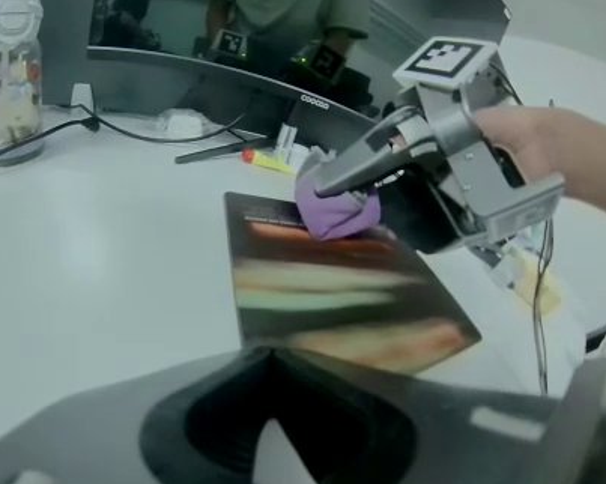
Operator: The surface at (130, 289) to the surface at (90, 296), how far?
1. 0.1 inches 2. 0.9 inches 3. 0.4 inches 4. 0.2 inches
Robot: 2.
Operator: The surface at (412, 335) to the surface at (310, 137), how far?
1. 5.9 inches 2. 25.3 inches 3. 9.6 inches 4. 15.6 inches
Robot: 4.
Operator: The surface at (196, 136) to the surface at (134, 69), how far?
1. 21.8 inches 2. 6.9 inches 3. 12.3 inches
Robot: 2.
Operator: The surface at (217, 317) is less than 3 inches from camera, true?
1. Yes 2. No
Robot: 2.
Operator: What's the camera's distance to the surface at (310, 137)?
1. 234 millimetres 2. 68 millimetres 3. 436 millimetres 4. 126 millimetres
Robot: 3.
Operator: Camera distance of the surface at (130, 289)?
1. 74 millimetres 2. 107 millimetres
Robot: 2.
